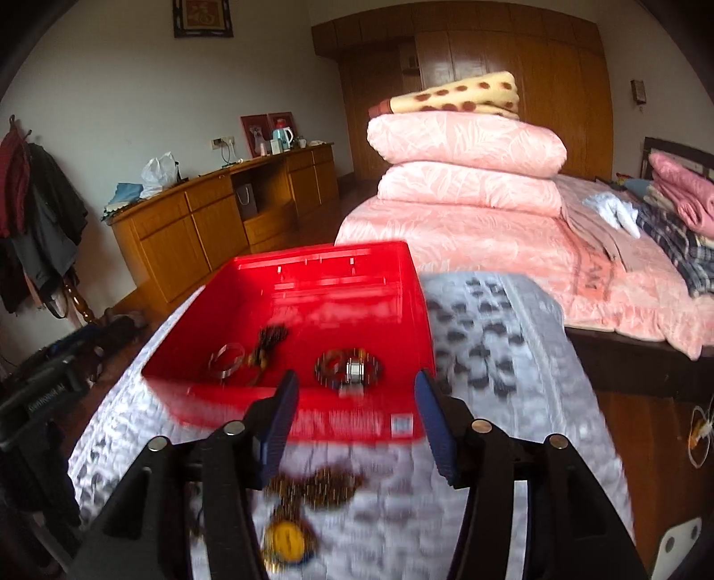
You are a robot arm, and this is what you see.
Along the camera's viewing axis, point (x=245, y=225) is 1.8 metres out.
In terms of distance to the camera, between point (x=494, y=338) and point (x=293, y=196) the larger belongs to point (x=293, y=196).
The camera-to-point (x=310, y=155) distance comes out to 2.3 metres.
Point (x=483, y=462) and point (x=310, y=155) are 2.7 metres apart.
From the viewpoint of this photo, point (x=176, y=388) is 0.2 metres away.
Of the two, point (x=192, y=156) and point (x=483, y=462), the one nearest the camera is point (x=483, y=462).
